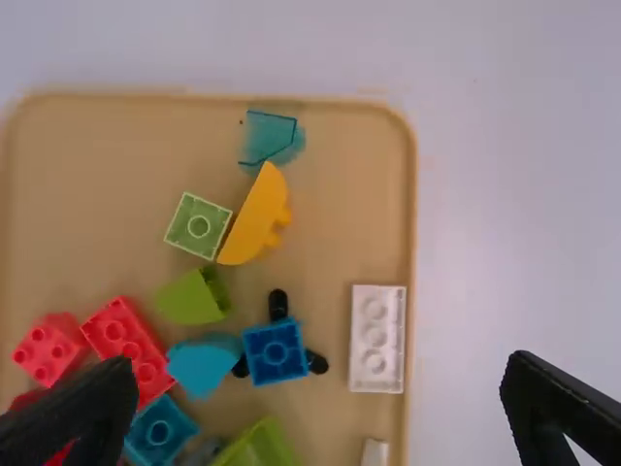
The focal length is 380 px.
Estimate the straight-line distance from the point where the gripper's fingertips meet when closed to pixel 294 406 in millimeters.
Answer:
163

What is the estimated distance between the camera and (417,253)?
0.247 meters

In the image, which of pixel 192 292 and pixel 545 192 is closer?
pixel 192 292

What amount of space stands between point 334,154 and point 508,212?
0.120 m

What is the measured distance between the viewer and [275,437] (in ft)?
0.752

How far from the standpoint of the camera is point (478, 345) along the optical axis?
0.244 meters

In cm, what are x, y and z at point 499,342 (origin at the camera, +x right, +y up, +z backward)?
(11.7, -6.8, -24.3)

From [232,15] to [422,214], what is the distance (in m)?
0.186

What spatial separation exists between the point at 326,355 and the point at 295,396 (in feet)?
0.105

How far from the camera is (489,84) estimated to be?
0.249 m

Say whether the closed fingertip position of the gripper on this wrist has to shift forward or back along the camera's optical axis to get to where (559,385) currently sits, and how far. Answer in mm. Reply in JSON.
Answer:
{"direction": "back", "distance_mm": 22}

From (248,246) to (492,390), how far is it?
180 millimetres

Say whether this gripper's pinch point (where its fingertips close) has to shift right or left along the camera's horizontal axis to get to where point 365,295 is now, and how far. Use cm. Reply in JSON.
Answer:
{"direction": "right", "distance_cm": 2.8}

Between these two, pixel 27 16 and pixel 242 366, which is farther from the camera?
pixel 27 16

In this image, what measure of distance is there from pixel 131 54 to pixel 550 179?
293 millimetres

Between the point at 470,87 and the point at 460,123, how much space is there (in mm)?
25

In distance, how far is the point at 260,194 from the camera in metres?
0.218

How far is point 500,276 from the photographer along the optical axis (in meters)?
0.245

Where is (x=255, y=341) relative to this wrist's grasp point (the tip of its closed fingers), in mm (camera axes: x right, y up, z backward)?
(-37, -26, -124)

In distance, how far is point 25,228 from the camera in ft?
0.827

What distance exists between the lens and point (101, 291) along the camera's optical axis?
0.817 ft

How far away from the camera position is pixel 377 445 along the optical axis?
0.761 ft

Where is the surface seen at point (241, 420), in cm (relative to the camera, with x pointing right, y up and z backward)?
(-5.0, -11.9, -24.3)

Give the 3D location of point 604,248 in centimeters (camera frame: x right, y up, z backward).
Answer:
(18.6, -0.7, -24.3)
